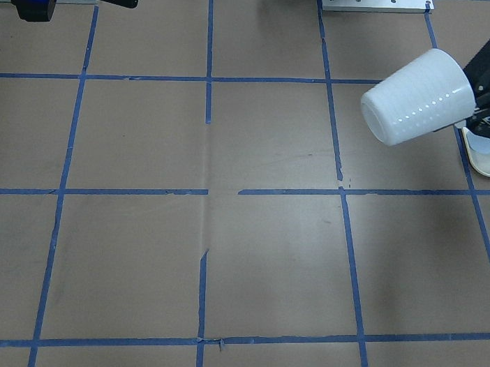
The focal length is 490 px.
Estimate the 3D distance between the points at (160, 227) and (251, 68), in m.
0.369
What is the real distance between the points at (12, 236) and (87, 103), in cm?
27.2
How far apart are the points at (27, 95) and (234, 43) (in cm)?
42.0
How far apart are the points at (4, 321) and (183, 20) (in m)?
0.643
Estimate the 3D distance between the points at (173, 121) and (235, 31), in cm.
24.9
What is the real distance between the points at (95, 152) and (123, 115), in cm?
8.7
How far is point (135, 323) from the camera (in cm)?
74.2
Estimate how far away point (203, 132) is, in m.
0.907
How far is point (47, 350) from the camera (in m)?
0.714
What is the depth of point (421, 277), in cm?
79.7
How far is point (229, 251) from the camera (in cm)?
80.1
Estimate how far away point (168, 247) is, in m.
0.801
